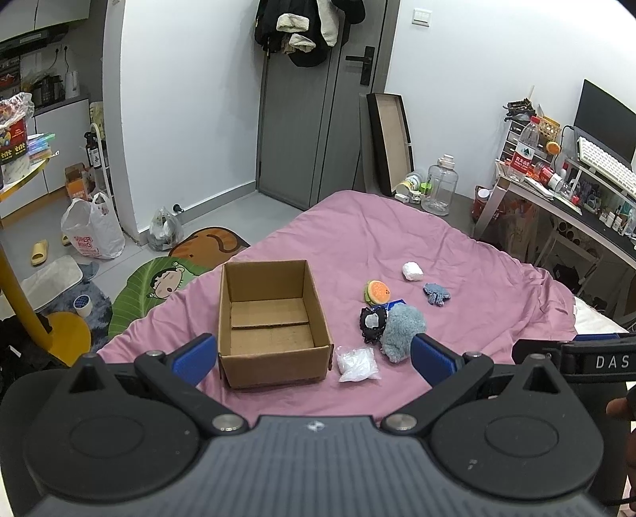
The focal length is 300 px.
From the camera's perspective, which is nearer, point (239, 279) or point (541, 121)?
point (239, 279)

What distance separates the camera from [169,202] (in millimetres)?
1413

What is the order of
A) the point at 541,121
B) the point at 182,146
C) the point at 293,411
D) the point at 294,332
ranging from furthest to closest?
the point at 182,146
the point at 541,121
the point at 294,332
the point at 293,411

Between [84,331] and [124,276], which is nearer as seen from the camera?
[84,331]

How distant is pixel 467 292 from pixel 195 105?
1439 millimetres

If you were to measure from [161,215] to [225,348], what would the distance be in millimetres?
1113

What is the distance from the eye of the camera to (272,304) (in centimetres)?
55.2

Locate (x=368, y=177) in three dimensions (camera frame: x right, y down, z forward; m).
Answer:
(0.202, -0.328, 1.063)

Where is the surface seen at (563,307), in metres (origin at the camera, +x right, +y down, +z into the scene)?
(0.687, 0.117, 0.593)

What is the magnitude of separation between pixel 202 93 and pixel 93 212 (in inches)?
31.06

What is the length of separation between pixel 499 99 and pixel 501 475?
4.531 feet

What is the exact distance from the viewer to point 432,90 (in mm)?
1085

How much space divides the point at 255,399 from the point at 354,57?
1.463m

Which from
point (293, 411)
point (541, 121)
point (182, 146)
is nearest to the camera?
point (293, 411)

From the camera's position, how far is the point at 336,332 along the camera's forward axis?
1.714 feet

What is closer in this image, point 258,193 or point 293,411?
point 293,411

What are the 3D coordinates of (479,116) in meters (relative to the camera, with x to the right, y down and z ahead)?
(0.717, -0.646, 1.023)

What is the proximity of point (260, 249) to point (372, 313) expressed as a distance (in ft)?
0.993

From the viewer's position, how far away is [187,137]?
1.317 metres

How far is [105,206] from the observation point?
3.524 ft

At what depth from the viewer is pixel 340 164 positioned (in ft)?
5.067

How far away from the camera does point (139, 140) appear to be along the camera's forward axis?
1090mm

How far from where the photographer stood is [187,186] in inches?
58.12
